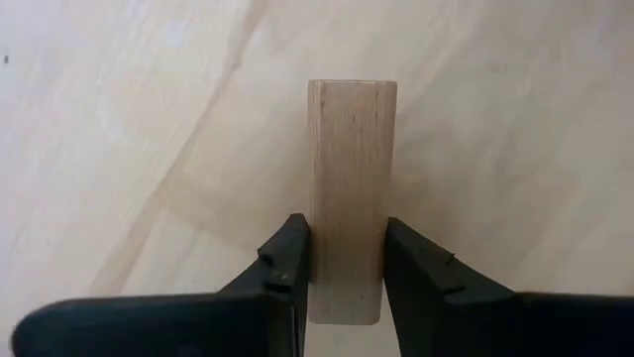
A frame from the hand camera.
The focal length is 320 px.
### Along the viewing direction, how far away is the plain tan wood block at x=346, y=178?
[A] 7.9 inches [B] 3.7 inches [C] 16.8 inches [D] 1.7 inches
B

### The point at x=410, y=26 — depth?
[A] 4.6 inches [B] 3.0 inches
A

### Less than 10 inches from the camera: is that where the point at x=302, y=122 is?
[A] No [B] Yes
B

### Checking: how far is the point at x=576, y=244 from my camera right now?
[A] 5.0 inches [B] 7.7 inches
A

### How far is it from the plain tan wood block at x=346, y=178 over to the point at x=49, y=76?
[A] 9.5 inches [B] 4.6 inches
B

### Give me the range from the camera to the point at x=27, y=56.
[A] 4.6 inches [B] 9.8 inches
A

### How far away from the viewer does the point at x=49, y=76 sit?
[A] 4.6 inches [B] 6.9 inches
A

